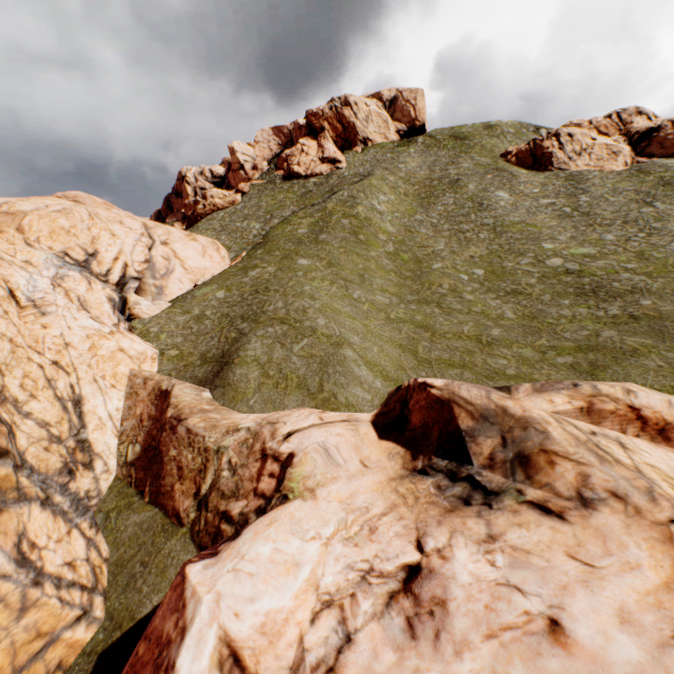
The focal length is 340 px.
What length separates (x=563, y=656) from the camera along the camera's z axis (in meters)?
5.31

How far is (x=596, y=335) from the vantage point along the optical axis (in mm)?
18734

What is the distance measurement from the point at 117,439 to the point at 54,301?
7671 mm

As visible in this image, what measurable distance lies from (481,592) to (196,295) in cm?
2527

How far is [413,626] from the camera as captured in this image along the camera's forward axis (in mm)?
6785

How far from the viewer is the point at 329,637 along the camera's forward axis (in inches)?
259

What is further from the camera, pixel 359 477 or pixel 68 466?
pixel 68 466

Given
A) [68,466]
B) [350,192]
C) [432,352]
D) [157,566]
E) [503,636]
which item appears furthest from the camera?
[350,192]

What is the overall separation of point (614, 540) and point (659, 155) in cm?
5650

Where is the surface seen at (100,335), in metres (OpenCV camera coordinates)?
(-12.23, -0.08, 17.44)

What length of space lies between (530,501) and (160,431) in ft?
46.6

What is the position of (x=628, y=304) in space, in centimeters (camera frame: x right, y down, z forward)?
(1752, -193, 2028)

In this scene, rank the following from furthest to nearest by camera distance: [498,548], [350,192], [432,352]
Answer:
[350,192] → [432,352] → [498,548]

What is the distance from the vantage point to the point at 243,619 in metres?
6.57

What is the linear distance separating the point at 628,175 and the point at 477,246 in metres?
24.2

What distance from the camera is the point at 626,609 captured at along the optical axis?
589 cm

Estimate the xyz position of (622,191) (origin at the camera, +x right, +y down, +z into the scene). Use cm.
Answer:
(3007, -1534, 3544)

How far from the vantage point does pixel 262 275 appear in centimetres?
2622

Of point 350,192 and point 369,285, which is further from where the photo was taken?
point 350,192

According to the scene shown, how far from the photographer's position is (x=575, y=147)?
4759 cm

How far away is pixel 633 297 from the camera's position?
818 inches

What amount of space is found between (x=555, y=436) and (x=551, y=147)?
178 feet

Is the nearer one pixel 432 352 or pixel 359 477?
pixel 359 477
